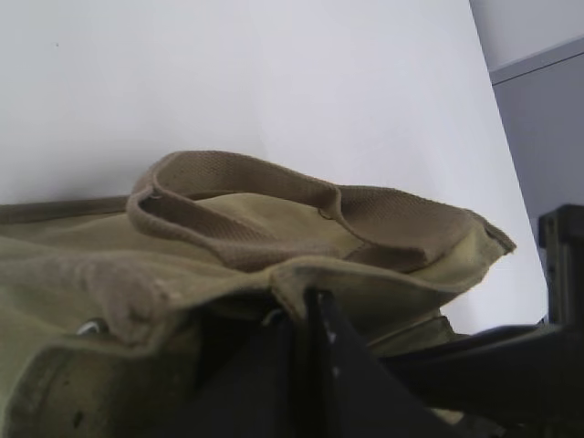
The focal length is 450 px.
For this photo, is the spot at x=494, y=79 or the spot at x=418, y=157 closer to the camera? Use a full sentence.
=> In the comparison between the spot at x=494, y=79 and the spot at x=418, y=157, the closer to the camera is the spot at x=418, y=157.
Tell which is farther away: the spot at x=158, y=91 or the spot at x=276, y=318. Use a full sentence.
=> As for the spot at x=158, y=91 and the spot at x=276, y=318, the farther away is the spot at x=158, y=91.
The spot at x=361, y=109 — depth? Use a full sentence.
=> The camera is separated from the spot at x=361, y=109 by 45.8 cm.
